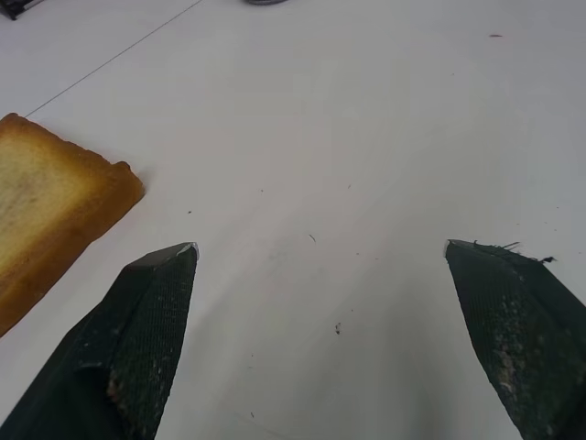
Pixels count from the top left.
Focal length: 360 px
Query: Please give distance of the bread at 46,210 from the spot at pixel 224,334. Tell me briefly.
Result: From the bread at 46,210 to the spot at pixel 224,334 it is 113mm.
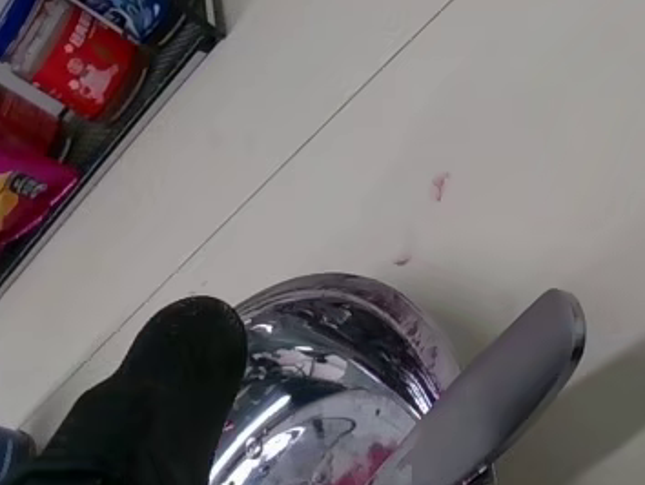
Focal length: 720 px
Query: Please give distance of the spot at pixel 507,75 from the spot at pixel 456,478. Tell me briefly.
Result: From the spot at pixel 507,75 to the spot at pixel 456,478 it is 120mm.
